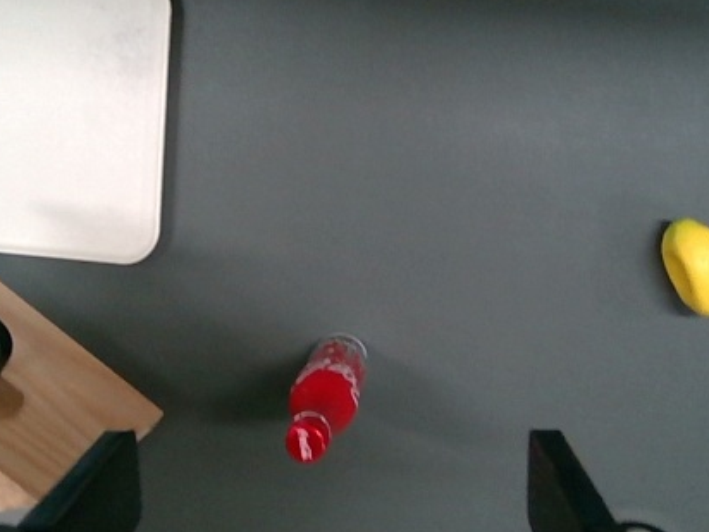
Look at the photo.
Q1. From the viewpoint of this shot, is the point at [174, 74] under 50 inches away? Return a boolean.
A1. true

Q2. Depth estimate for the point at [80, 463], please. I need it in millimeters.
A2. 131 millimeters

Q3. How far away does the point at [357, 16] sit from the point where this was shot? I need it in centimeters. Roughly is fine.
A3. 58 centimeters

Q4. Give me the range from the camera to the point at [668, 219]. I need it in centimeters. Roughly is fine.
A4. 59 centimeters

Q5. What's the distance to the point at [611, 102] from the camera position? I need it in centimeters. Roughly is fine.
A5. 58 centimeters

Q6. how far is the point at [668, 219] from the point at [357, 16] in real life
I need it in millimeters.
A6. 335 millimeters

